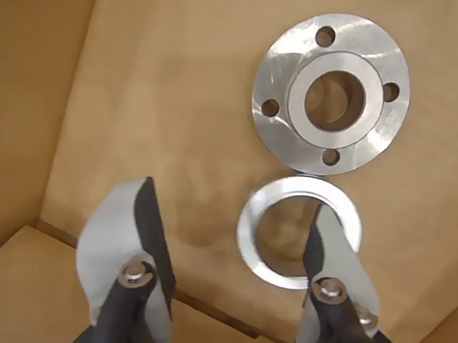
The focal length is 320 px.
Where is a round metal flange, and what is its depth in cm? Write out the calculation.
Location: (277, 98)
Endpoints: (330, 14), (330, 174)
Size in pixels = 174 - 14 = 160 px
Actual size ≈ 5.6 cm
Distance = focal length · actual size / size in pixels = 320 · 5.6 / 160 = 11.2 cm
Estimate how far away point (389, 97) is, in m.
0.114
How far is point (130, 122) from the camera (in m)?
0.136
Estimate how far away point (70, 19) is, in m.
0.111
